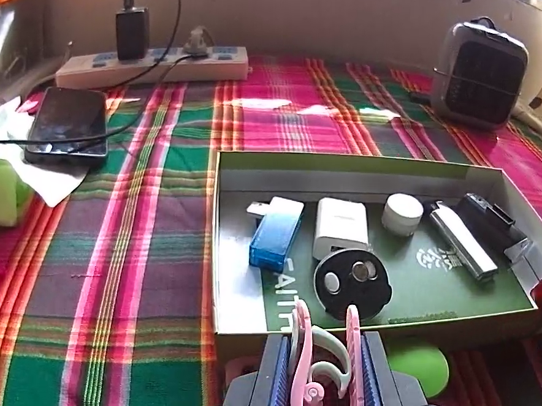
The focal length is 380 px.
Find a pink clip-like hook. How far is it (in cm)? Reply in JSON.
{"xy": [305, 392], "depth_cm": 10.4}
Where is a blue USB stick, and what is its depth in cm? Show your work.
Location: (274, 235)
Endpoints: (258, 227), (292, 240)
Span in pixels = √((292 − 258)² + (240 − 227)²) = 36 px
Actual span ≈ 2.2 cm
Distance from the camera = focal length × actual span ÷ span in pixels = 380 × 2.2 ÷ 36 = 23.2 cm
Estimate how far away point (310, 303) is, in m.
0.21
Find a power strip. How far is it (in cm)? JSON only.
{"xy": [94, 71], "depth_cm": 36.5}
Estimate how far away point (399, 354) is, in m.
0.17
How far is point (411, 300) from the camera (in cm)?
22.6
